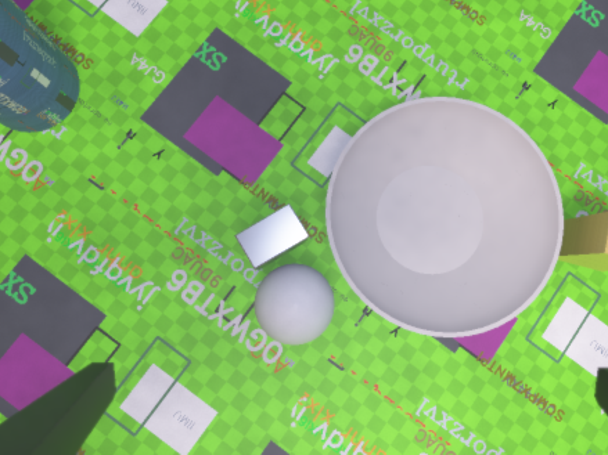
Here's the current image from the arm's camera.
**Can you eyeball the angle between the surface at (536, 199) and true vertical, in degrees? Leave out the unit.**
41

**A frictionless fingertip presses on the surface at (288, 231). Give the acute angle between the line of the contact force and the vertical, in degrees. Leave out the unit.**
0

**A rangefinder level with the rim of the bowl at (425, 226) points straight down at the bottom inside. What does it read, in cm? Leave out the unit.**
3.6

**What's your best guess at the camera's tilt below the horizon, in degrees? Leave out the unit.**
84

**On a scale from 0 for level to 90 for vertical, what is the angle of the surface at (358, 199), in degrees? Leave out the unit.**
40

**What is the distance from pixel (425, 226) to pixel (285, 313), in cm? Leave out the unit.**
12.3

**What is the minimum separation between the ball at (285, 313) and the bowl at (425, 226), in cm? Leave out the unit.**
1.3

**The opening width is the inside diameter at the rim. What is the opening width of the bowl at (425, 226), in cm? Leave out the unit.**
15.1

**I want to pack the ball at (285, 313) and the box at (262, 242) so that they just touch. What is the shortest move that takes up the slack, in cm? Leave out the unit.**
0.5

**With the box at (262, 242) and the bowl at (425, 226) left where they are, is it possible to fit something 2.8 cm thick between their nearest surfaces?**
no

